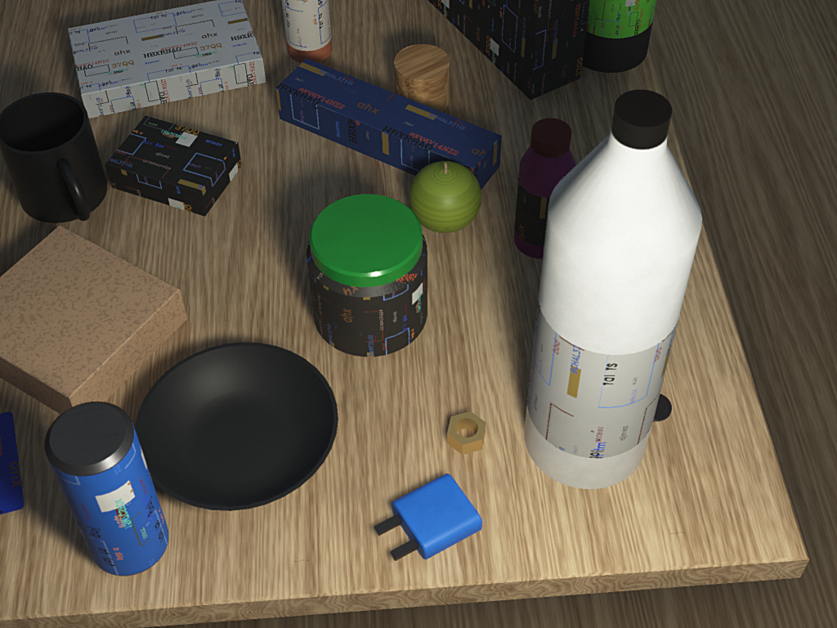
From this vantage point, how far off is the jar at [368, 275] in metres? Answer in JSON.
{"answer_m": 0.853}
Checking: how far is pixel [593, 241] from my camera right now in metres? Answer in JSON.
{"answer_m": 0.672}
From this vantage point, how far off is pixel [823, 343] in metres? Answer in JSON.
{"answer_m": 1.804}
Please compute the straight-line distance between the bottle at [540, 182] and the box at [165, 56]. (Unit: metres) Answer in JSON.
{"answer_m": 0.398}
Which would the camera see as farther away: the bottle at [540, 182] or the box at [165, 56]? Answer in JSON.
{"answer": "box"}
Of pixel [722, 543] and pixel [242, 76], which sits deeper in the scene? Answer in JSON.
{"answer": "pixel [242, 76]"}
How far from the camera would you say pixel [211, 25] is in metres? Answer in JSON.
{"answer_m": 1.139}
